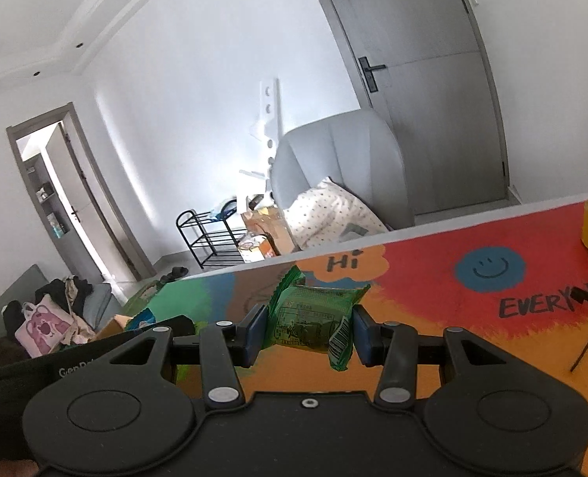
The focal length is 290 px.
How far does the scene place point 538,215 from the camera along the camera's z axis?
332 millimetres

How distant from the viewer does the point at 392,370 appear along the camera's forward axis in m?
0.066

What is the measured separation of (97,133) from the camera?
2.305 meters

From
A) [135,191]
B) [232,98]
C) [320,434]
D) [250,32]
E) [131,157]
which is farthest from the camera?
[135,191]

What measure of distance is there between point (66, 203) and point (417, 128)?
3846mm

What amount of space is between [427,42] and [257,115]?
3.948ft

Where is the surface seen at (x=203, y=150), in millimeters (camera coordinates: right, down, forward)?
(-700, -680, 2117)

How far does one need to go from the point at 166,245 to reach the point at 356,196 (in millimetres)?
2395

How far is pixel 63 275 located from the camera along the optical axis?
188.2 cm

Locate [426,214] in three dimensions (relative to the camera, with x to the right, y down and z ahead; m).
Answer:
(0.908, -0.167, 1.869)

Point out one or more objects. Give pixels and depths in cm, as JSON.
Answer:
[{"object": "mat", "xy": [419, 280], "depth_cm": 34.2}, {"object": "green snack packet", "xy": [313, 319], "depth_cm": 12.5}]

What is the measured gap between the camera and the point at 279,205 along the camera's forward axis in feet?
3.355

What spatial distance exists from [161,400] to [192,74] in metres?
2.275

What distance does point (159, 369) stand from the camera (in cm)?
6.6

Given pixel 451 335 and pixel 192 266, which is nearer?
pixel 451 335

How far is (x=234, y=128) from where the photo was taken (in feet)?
6.408

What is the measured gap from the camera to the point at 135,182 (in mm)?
2515

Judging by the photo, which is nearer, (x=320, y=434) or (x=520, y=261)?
(x=320, y=434)
